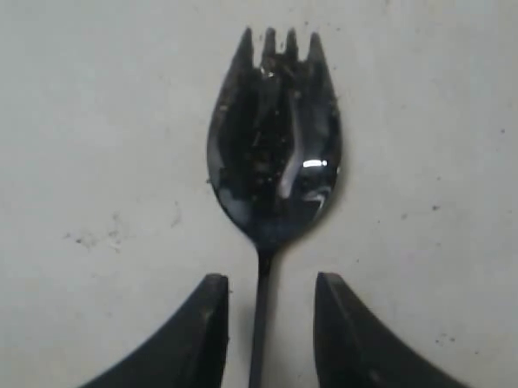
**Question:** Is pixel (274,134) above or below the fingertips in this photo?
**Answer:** In the photo, pixel (274,134) is above the fingertips.

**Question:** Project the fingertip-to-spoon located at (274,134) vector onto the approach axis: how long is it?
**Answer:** 18 millimeters more.

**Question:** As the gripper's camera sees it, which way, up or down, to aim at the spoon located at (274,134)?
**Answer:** The gripper should go up.

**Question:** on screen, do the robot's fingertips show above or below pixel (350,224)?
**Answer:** In the camera image, the robot's fingertips are below pixel (350,224).

